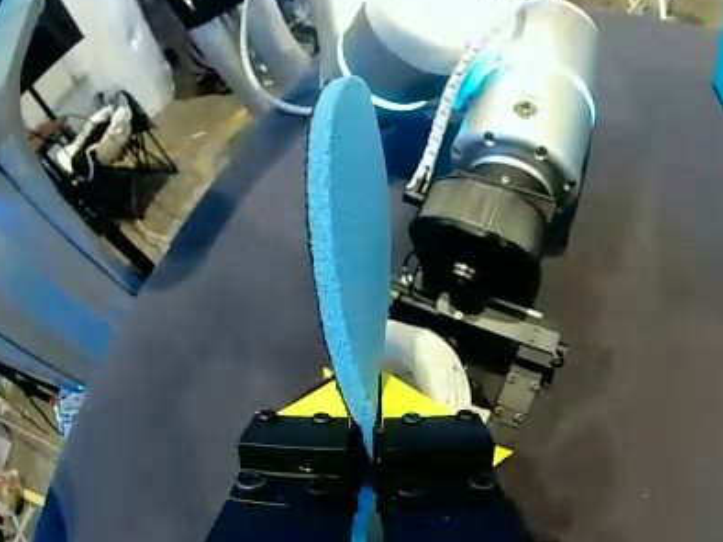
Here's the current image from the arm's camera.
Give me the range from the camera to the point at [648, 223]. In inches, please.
10.4in.
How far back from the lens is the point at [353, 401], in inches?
3.6in.
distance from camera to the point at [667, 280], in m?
0.236m.
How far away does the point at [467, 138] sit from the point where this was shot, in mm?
237mm.
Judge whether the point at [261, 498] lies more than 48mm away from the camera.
Yes.
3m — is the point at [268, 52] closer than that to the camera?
Yes.
